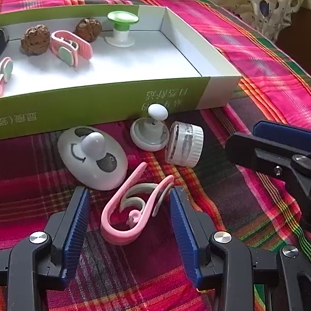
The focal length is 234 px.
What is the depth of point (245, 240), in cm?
12.2
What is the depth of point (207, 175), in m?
0.151
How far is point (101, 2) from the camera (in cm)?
32.4
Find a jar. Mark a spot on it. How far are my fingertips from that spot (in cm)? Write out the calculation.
Where the fingertips would meet: at (128, 194), depth ≈ 13.1 cm
Jar: at (184, 145), depth ≈ 13.6 cm
Ahead = object depth - fingertip depth = 13.6 - 13.1 = 0.5 cm
Right of the fingertips ≈ 3.3 cm
Down from the fingertips ≈ -2.8 cm
Straight-line distance = √(ahead² + right² + down²) = √(0.5² + 3.3² + (-2.8)²) = 4.4 cm
